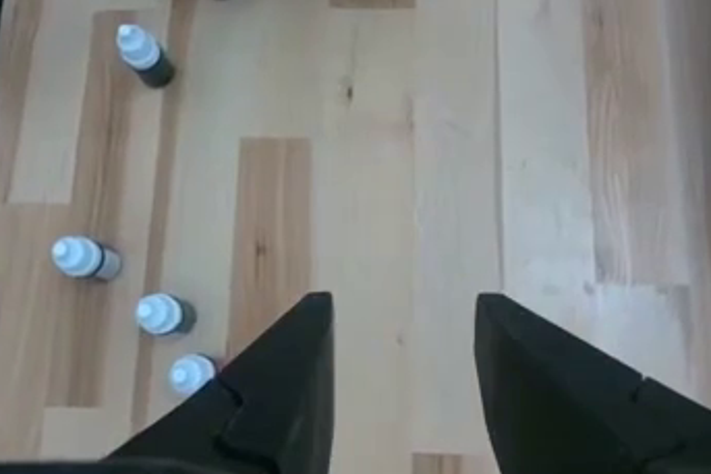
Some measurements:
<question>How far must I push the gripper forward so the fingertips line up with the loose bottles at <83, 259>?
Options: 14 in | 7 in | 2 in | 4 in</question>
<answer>7 in</answer>
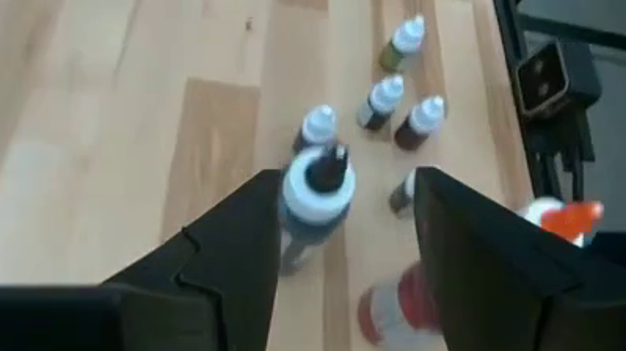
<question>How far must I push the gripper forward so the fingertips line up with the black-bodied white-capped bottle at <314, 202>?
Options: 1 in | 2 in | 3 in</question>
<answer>3 in</answer>
